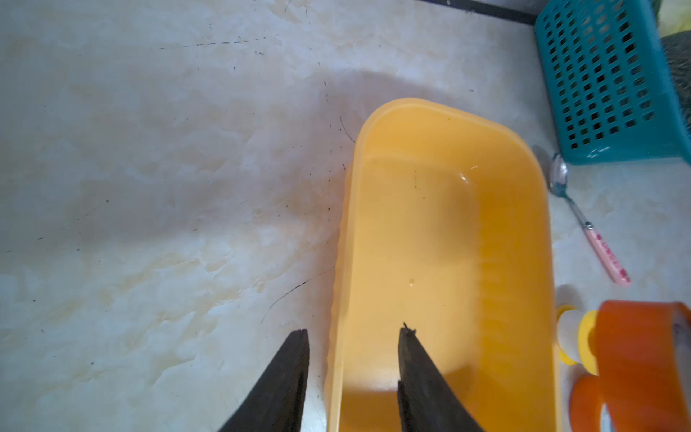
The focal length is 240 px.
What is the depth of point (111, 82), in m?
0.167
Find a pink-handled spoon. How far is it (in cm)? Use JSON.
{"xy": [558, 167], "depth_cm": 28.6}
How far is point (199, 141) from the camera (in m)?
0.178
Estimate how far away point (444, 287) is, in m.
0.220
